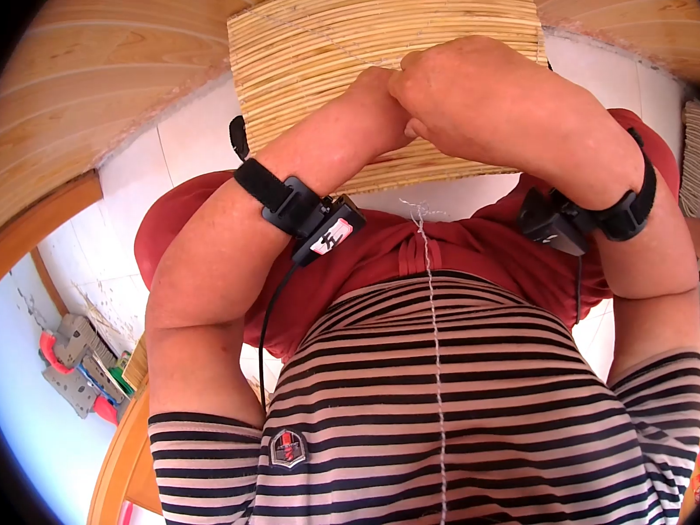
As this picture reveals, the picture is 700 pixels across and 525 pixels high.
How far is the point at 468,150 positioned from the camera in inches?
5.03

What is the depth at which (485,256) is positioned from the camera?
311 millimetres

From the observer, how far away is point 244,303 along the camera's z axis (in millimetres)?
220

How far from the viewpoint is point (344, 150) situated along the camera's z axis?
0.18 metres

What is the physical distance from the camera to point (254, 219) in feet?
0.58

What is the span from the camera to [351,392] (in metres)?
0.17

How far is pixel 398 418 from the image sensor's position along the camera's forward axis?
0.16 m

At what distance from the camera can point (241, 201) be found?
0.564ft

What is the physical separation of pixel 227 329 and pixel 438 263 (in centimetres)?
23.0

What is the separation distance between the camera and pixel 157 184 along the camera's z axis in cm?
68.1

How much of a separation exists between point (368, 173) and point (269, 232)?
0.21 m

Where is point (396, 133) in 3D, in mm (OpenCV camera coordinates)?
(36, -102, 193)

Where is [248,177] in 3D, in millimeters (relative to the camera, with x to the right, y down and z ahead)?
(-75, -60, 179)

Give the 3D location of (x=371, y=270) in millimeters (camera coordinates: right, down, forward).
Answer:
(26, 10, 330)
